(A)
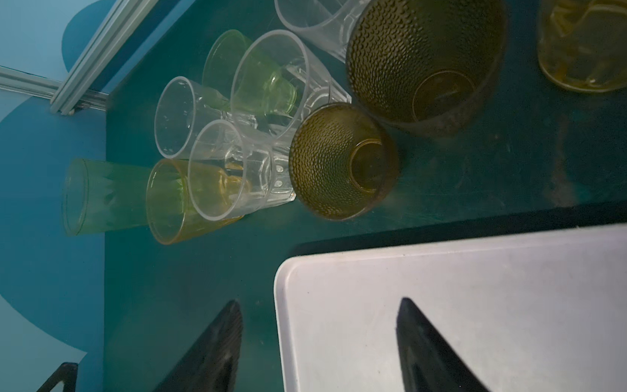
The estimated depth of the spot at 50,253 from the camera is 527mm.
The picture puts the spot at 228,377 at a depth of 89mm.
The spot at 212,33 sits 379mm from the camera.
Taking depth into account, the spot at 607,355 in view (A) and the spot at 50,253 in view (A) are 802mm apart.
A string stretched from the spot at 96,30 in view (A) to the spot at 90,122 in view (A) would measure 231mm.
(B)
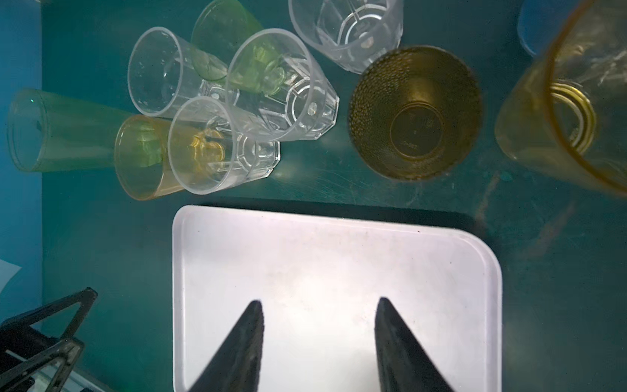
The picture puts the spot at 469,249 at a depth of 226mm.
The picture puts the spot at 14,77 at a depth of 475mm.
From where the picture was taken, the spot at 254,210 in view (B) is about 318mm away.
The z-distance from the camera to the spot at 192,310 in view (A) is 386mm.
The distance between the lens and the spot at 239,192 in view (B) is 326mm.
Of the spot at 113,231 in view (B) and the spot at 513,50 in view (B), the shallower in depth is the spot at 513,50 in view (B).
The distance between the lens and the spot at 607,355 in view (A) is 155mm.
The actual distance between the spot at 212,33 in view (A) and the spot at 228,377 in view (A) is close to 432mm.
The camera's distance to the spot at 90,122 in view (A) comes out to 601mm.
